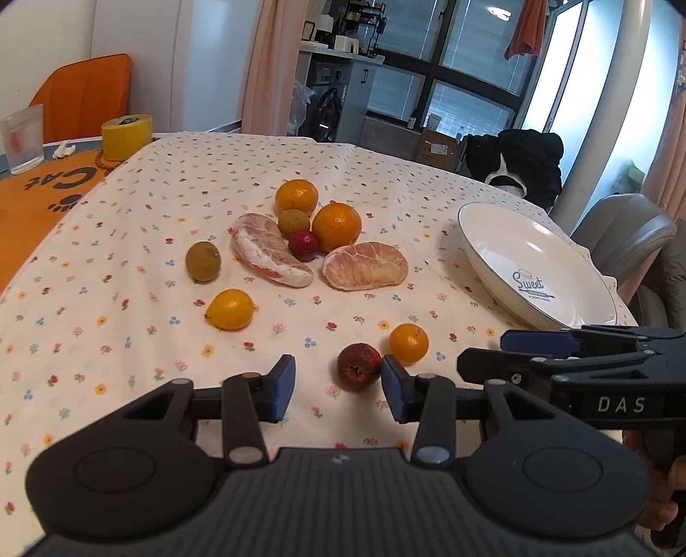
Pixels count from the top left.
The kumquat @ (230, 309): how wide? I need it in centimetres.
2.6
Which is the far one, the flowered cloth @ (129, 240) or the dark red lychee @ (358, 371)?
flowered cloth
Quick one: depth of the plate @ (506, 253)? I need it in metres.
0.323
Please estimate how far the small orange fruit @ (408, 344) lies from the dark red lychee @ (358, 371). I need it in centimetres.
3.8
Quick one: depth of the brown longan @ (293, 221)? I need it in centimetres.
25.3
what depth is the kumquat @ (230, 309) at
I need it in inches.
7.0
